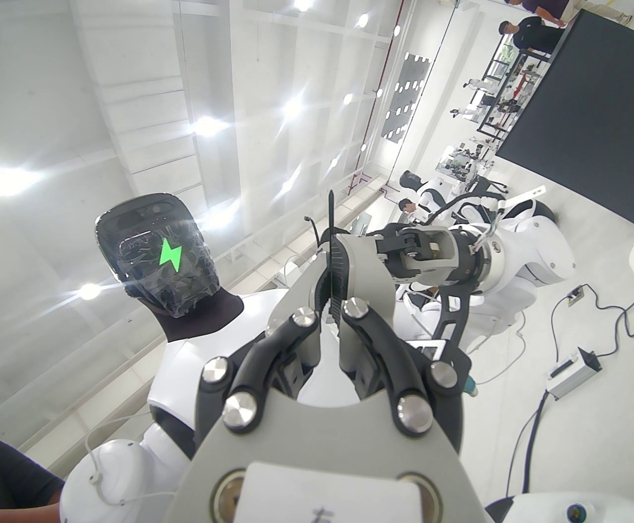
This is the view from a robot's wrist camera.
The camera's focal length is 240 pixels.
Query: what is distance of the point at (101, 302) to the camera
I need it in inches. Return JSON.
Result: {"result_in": 102.0}
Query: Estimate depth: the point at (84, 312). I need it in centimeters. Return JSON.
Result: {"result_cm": 246.4}
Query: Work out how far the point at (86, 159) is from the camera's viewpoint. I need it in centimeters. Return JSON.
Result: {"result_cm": 212.3}
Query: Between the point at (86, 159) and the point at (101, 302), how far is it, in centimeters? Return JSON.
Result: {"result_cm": 162.3}
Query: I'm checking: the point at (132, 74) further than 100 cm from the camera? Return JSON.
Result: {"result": true}
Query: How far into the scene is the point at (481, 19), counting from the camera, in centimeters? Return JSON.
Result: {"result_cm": 396.3}
